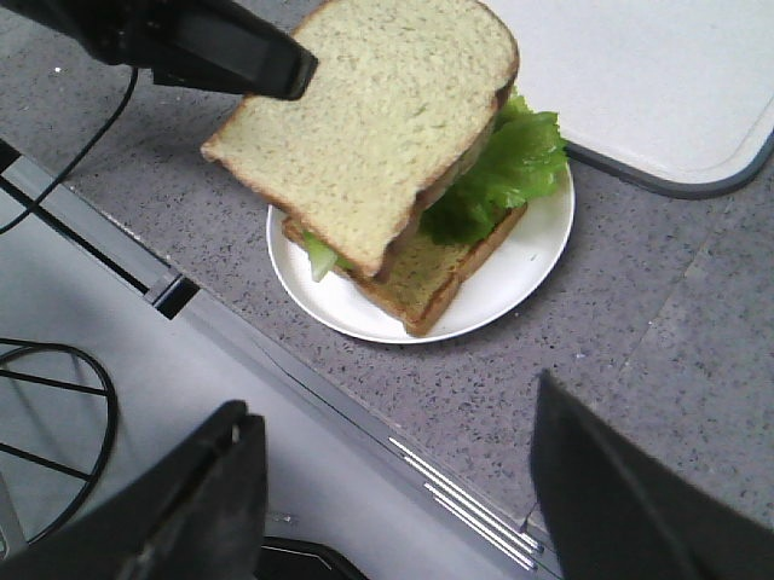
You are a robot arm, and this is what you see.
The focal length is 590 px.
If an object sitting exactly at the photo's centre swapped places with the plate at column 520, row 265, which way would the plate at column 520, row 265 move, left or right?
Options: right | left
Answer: left
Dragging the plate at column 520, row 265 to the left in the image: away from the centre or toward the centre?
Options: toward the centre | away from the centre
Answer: toward the centre
